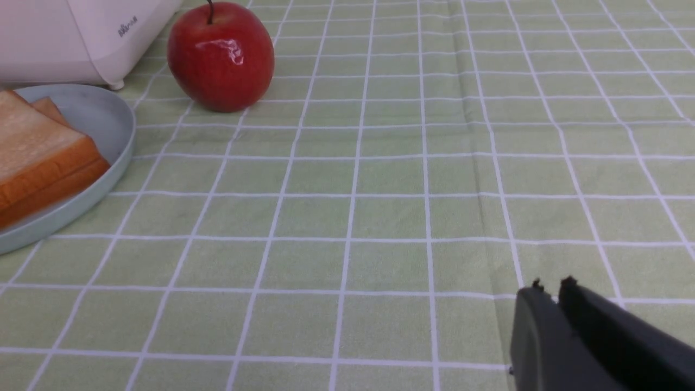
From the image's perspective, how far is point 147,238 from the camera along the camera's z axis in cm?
30.6

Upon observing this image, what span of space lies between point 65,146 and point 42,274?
3.24 inches

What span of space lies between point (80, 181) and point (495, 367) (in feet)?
0.933

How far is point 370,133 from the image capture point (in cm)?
37.4

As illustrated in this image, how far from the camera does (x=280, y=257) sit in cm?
28.9

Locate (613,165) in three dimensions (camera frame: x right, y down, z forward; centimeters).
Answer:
(17.1, -2.6, 33.2)

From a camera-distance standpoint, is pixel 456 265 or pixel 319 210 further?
pixel 319 210

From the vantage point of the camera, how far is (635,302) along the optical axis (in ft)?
0.833

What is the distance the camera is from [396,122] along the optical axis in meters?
0.383

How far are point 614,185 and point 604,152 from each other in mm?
35

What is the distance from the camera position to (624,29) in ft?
1.558

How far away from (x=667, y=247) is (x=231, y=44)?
312 mm

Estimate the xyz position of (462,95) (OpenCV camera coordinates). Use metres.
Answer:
(0.086, -0.090, 0.406)

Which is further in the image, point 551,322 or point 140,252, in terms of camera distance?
point 140,252

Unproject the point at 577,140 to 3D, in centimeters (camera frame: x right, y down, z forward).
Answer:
(15.7, -4.6, 35.4)

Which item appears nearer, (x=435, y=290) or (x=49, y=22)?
(x=435, y=290)

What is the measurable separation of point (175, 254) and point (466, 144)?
0.211 metres

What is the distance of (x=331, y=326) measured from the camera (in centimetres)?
25.3

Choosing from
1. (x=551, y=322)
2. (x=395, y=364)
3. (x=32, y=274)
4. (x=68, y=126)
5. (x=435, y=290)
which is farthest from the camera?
(x=68, y=126)

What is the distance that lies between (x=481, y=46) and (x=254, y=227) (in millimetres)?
290

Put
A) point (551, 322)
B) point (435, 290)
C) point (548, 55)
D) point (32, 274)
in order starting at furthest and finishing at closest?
point (548, 55) → point (32, 274) → point (435, 290) → point (551, 322)

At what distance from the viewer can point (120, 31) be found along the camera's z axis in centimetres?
40.6

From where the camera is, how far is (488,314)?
0.830ft
